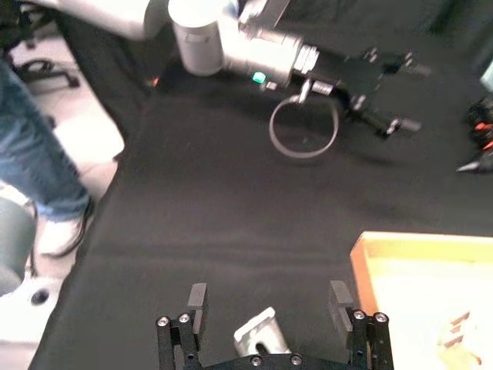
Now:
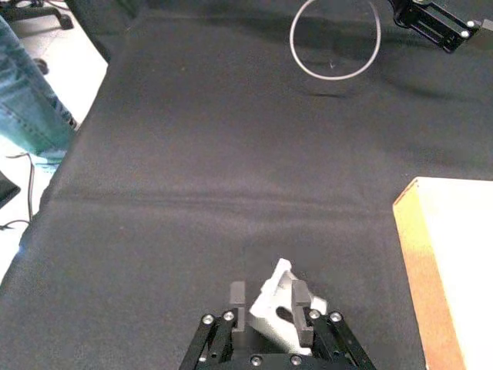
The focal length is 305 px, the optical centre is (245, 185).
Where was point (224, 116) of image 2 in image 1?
[221, 183]
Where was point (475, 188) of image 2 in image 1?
[405, 239]
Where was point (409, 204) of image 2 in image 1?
[358, 253]
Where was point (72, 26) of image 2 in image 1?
[78, 85]
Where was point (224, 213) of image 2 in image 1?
[222, 262]
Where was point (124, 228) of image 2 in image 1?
[145, 275]
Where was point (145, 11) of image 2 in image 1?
[157, 95]
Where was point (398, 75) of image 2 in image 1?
[356, 147]
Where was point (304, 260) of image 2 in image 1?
[283, 298]
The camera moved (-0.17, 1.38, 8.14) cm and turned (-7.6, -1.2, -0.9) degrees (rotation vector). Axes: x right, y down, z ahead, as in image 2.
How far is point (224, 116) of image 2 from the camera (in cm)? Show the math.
Same point in image 1: (221, 183)
Lens distortion: small
With the camera's turn undone = (221, 183) rotated by (7.6, 1.2, 0.9) degrees = (228, 142)
Parallax in y = 142 - 116 = 26 px
Pixels from centre = 142 - 185 = -43 px
Depth = (focal length * move down - pixels from centre * move ahead) / parallax = (305 * 1.38 - (-43) * 8.14) / 26 = (420.9 - (-350.02)) / 26 = 770.92 / 26 = 29.7 cm
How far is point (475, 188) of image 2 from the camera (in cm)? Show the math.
Same point in image 1: (405, 239)
Lens distortion: small
With the camera's turn undone = (405, 239) rotated by (7.6, 1.2, 0.9) degrees = (410, 201)
Parallax in x = 410 - 475 = -65 px
Pixels from centre = 410 - 245 = 165 px
Depth = (focal length * move right - pixels from centre * move ahead) / parallax = (305 * (-0.17) - 165 * 8.14) / (-65) = (-51.85 - 1343.1) / (-65) = -1394.95 / (-65) = 21.5 cm
